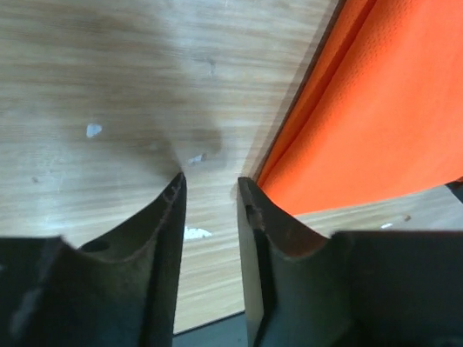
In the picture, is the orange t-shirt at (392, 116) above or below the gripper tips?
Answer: above
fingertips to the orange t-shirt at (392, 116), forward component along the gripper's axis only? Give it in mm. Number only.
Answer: 36
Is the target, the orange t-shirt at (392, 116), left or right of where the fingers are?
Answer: right
